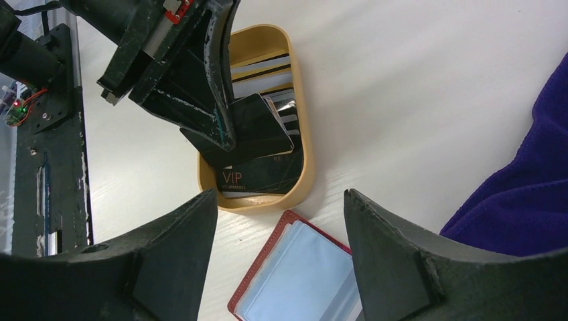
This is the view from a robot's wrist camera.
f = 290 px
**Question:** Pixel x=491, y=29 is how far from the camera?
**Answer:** 26.5 centimeters

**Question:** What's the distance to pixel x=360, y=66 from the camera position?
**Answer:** 29.4 centimeters

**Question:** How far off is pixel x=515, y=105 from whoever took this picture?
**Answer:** 23.8 centimeters

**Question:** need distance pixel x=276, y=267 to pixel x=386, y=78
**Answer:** 20.5 centimeters

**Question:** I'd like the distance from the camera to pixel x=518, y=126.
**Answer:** 23.3 centimeters

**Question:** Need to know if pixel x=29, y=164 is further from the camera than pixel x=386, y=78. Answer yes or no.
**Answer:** yes

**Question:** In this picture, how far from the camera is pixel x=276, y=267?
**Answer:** 24.7 centimeters

